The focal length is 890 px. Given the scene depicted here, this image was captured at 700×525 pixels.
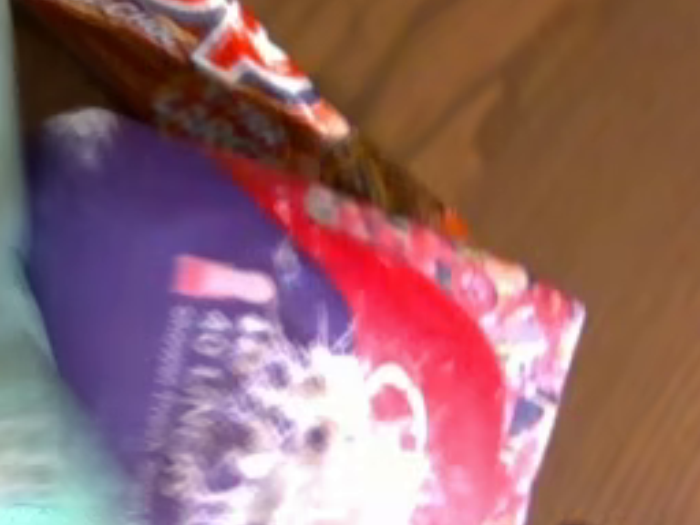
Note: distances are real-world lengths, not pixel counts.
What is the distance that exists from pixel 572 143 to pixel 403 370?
0.552 feet

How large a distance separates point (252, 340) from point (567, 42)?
0.203 metres

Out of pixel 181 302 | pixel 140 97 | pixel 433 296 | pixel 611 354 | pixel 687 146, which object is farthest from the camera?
pixel 687 146

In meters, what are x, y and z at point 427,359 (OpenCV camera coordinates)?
(0.014, 0.018, 0.174)

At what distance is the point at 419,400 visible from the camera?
0.173 metres

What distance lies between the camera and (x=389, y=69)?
0.261m

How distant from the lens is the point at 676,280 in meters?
0.356

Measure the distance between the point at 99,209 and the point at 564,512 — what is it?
0.225 metres

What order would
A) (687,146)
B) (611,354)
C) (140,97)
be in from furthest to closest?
1. (687,146)
2. (611,354)
3. (140,97)

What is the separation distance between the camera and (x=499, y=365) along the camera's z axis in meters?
0.188

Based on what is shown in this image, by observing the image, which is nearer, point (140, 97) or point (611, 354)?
point (140, 97)

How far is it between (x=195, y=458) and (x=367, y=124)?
0.445 feet

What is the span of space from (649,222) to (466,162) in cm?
9.4

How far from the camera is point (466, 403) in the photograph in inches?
7.13

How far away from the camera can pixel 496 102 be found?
291mm

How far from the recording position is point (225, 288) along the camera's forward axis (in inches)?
5.77

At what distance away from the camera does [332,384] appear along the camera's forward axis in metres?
0.159

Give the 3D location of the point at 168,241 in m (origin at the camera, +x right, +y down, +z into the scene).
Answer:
(-0.030, -0.003, 0.144)

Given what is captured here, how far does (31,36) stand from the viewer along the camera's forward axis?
188 mm

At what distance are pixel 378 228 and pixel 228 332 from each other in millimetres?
40

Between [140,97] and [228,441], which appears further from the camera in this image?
[140,97]

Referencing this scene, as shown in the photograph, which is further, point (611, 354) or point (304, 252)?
point (611, 354)

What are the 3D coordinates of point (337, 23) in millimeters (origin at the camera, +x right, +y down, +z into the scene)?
(-4, -65, 249)
